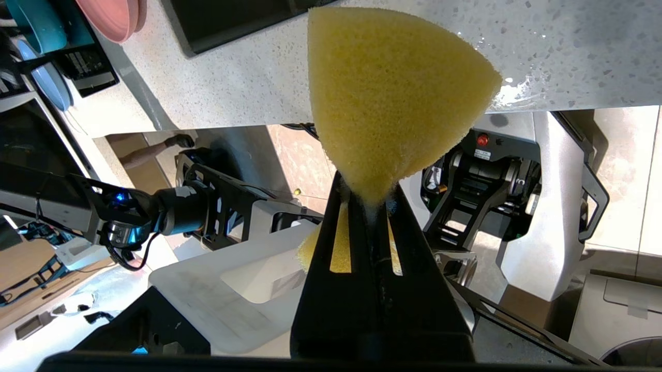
depth to the sponge @ (393, 93) - 3 inches
depth of point (33, 306) - 106 inches
depth order point (83, 102) vs point (271, 78) - farther - point (83, 102)
Euclidean point (271, 78)–point (302, 140) - 55 inches
distance camera to point (395, 153) - 4 inches
closer to viewer point (309, 334) vs point (522, 16) - point (309, 334)
